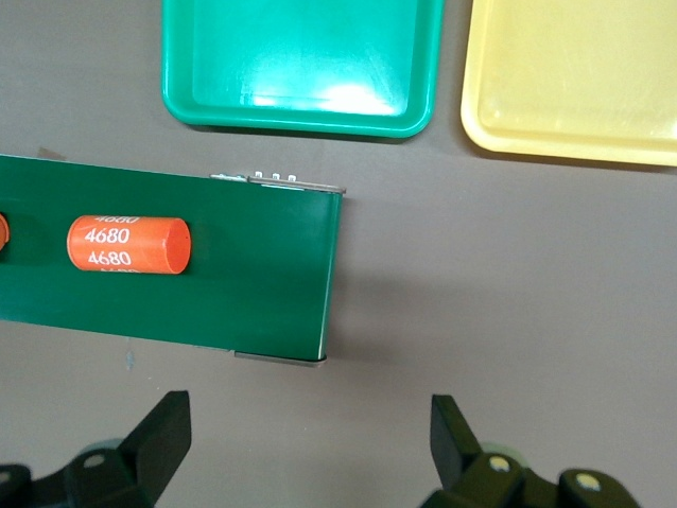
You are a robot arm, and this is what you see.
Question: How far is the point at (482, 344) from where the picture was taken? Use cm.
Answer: Roughly 42.5 cm from the viewpoint.

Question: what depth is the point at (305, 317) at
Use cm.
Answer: That's 35.9 cm.

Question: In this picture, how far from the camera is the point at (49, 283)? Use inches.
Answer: I'd say 14.3 in.

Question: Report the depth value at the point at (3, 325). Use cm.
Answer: Somewhere near 45.2 cm.

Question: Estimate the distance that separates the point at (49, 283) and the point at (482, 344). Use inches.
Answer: About 16.4 in.

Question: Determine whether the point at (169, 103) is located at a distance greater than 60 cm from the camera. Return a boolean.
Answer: False

